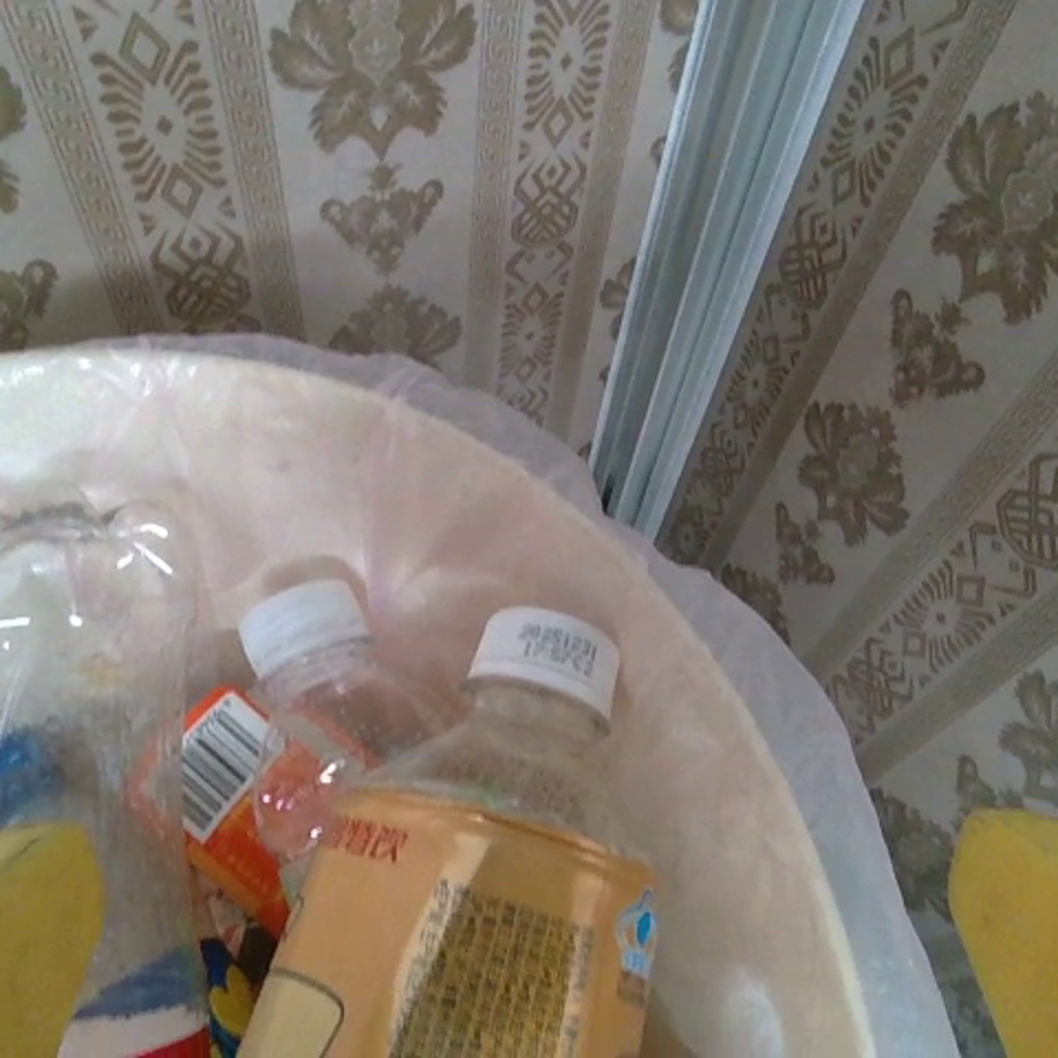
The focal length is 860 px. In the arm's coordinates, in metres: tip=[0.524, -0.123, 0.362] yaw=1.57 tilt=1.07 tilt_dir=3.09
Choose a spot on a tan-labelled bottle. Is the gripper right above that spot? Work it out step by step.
Tan-labelled bottle: at (488, 838)
Going straight down, the gripper lands at: (504, 935)
Offset right in the picture: about -0.002 m
Offset up in the picture: about 0.014 m
Picture right, in the arm's axes = (cos(yaw), sin(yaw)) = (cos(1.57), sin(1.57)) = (0.001, 1.000)
Picture up, in the arm's axes = (-sin(yaw), cos(yaw)) = (-1.000, 0.001)
Move = offset right * picture right + offset up * picture up = -0.002 * (0.001, 1.000) + 0.014 * (-1.000, 0.001) = (-0.014, -0.002) m
Target = tip + move = (0.524, -0.123) + (-0.014, -0.002) = (0.510, -0.125) m
Distance to move = sqrt((-0.014)^2 + (-0.002)^2) = 0.014 m
Lined up (within 0.02 m)? 0.014 < 0.02, so yes
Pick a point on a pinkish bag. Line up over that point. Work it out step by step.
Pinkish bag: at (730, 728)
Going straight down, the gripper lands at: (504, 935)
Offset right in the picture: about 0.042 m
Offset up in the picture: about 0.036 m
Picture right, in the arm's axes = (cos(yaw), sin(yaw)) = (cos(1.57), sin(1.57)) = (0.001, 1.000)
Picture up, in the arm's axes = (-sin(yaw), cos(yaw)) = (-1.000, 0.001)
Move = offset right * picture right + offset up * picture up = 0.042 * (0.001, 1.000) + 0.036 * (-1.000, 0.001) = (-0.036, 0.042) m
Target = tip + move = (0.524, -0.123) + (-0.036, 0.042) = (0.488, -0.081) m
Distance to move = sqrt((-0.036)^2 + 0.042^2) = 0.055 m
Lined up already (within 0.02 m)? 0.055 >= 0.02, so no
